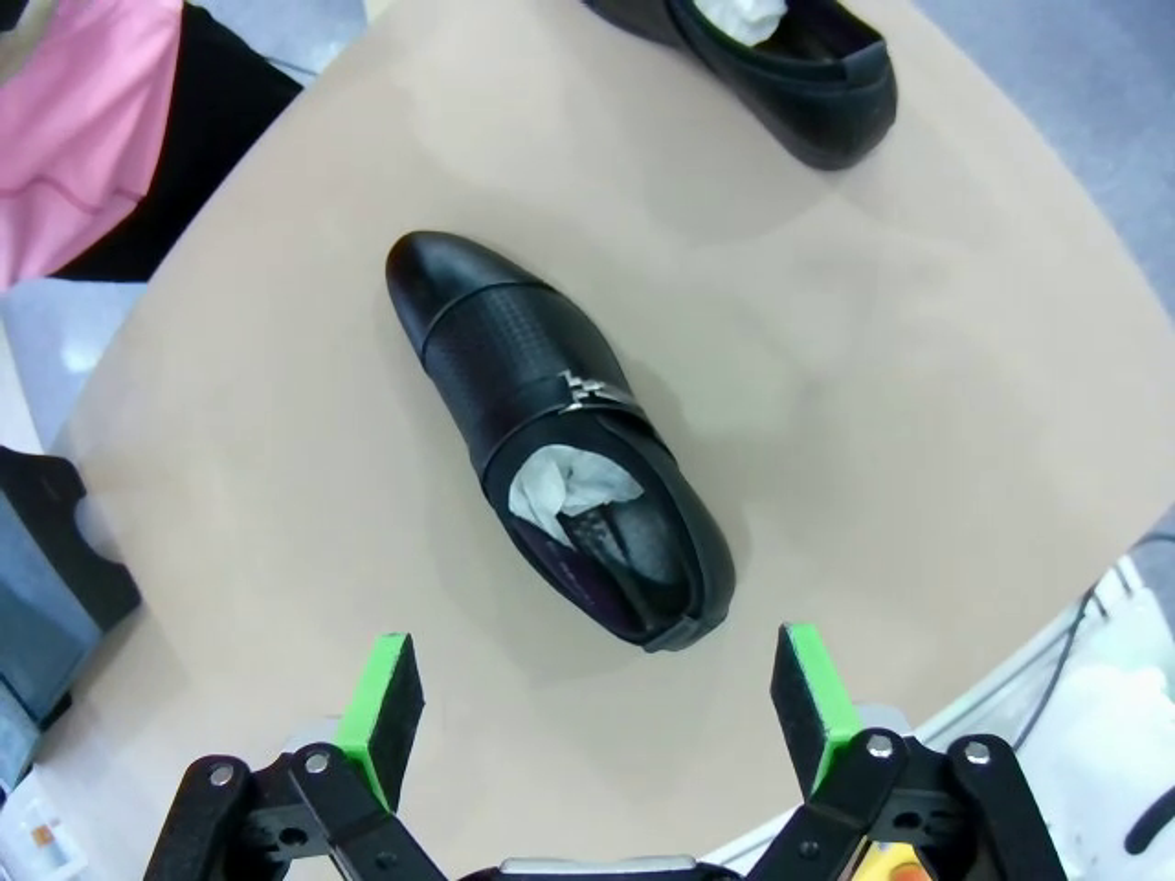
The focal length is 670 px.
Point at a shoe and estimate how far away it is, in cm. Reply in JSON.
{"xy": [584, 487], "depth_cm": 30.1}
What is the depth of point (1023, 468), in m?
0.320
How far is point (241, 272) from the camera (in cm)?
43.0
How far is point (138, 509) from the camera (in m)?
0.471
